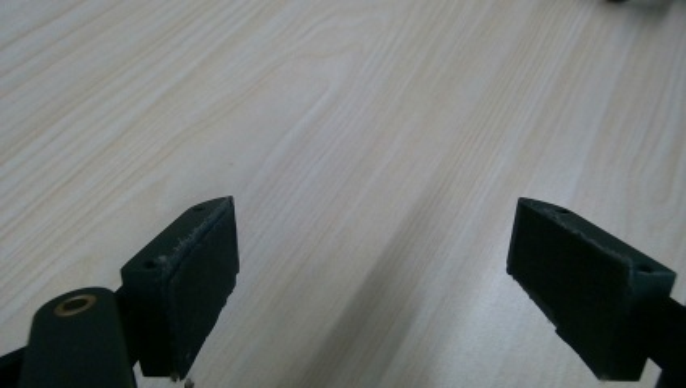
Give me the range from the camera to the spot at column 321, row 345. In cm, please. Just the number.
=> 12.8
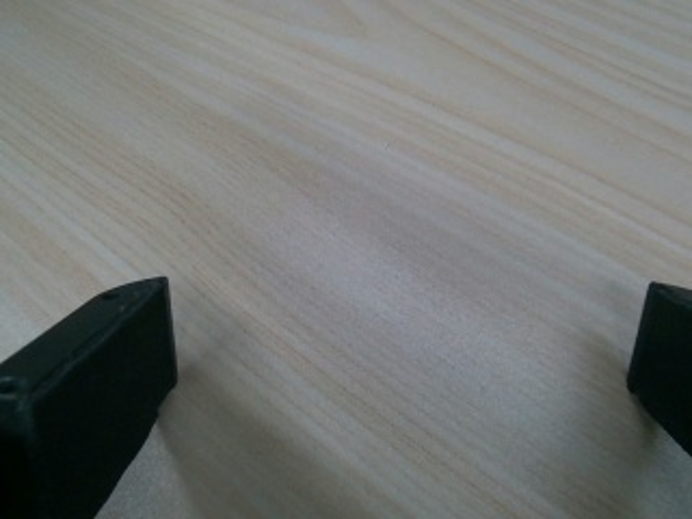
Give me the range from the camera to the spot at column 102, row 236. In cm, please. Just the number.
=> 11.6
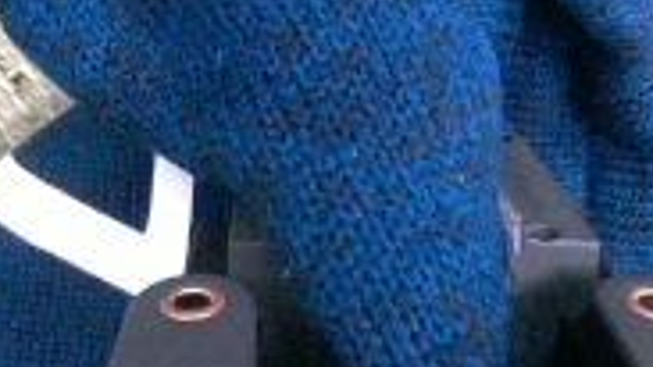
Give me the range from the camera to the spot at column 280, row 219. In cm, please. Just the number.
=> 7.8
